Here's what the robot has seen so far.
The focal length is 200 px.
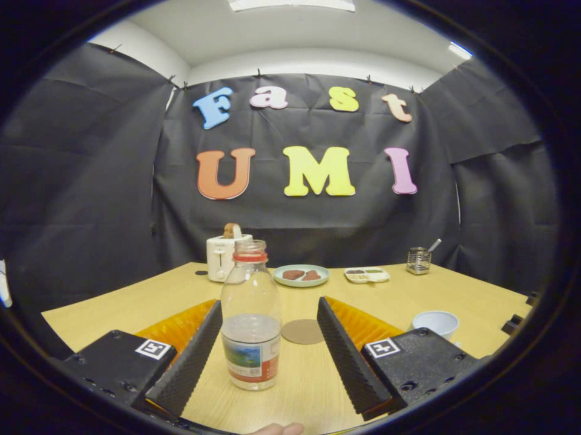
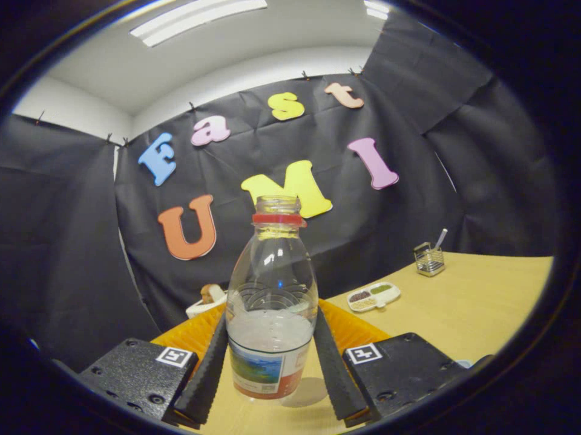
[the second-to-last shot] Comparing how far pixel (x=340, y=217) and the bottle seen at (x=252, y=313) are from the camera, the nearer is the bottle seen at (x=252, y=313).
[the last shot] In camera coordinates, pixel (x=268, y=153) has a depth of 0.886 m.
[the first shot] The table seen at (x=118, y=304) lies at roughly 0.293 m from the camera.
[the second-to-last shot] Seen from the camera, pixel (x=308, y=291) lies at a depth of 0.497 m.
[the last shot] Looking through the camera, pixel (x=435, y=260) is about 0.495 m away.
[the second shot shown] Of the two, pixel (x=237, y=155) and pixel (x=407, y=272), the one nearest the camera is pixel (x=407, y=272).
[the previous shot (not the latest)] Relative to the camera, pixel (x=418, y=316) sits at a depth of 0.197 m.
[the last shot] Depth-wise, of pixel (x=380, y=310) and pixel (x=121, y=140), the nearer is pixel (x=380, y=310).
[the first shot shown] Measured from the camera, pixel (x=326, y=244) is 0.878 m away.
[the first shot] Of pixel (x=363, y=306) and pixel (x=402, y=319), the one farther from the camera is pixel (x=363, y=306).
